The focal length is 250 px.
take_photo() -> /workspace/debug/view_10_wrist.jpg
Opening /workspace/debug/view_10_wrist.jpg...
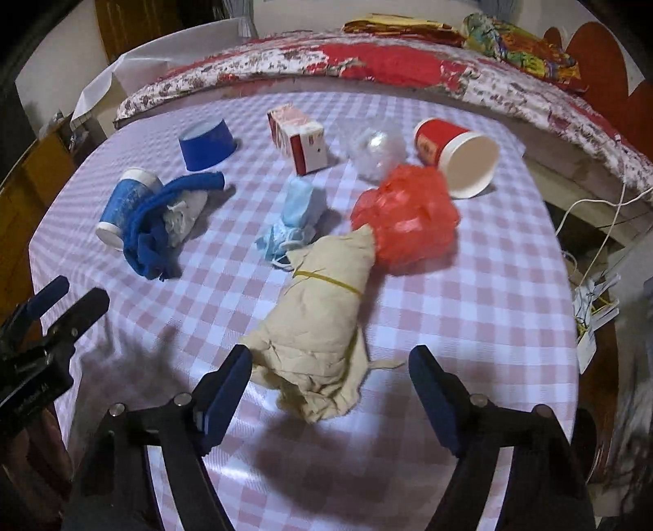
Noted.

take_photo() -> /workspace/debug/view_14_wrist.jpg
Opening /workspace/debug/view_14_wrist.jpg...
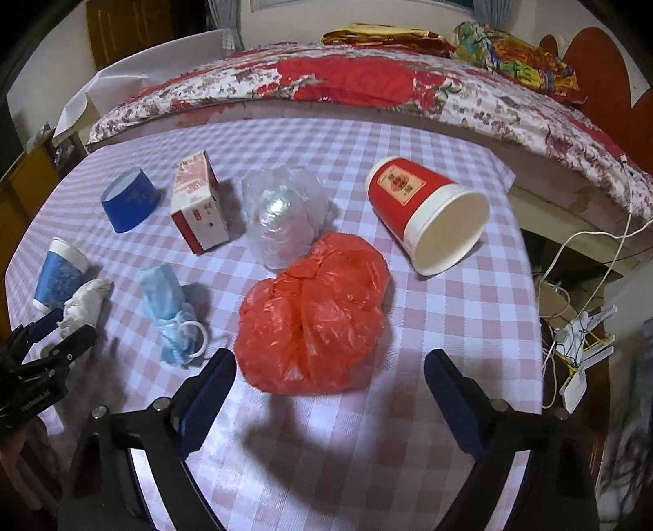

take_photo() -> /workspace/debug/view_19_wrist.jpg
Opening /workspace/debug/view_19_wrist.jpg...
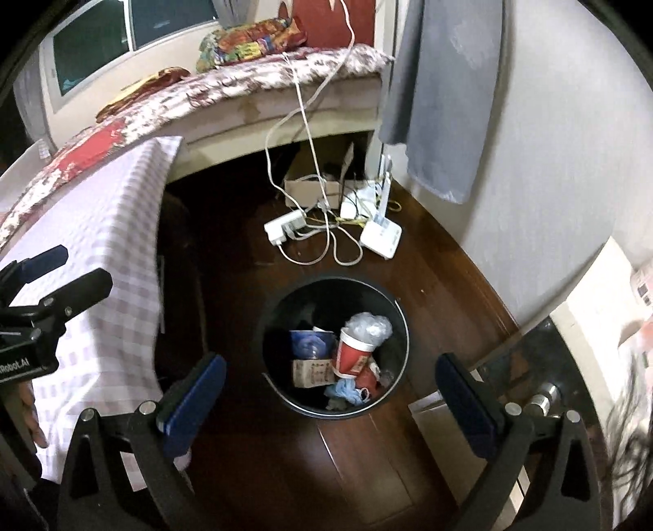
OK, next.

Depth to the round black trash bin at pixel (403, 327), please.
37.5cm

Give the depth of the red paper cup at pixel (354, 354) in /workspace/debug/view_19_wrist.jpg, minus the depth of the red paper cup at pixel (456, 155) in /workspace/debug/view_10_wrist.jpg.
24.1cm

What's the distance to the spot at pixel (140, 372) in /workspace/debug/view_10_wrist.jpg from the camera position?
15.4cm

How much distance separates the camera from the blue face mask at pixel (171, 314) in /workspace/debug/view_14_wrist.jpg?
14.0cm

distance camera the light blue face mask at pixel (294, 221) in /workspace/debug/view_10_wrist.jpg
18.0cm

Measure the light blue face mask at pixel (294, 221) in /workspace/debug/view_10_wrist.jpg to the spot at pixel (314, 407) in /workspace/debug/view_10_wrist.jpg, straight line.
12.8cm

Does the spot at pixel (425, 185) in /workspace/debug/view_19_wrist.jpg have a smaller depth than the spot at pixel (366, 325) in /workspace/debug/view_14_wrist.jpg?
No

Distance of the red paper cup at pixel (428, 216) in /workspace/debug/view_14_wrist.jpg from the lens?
13.3cm

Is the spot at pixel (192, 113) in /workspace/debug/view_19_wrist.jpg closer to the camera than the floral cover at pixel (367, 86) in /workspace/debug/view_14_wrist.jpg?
No

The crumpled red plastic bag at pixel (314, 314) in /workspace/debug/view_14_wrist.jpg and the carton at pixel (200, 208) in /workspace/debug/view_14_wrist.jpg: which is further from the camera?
The carton

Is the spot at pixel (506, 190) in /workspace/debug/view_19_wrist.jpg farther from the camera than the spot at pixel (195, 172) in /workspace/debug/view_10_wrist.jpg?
Yes

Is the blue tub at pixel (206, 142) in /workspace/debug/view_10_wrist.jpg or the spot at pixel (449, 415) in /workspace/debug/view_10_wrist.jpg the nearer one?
The spot at pixel (449, 415) in /workspace/debug/view_10_wrist.jpg

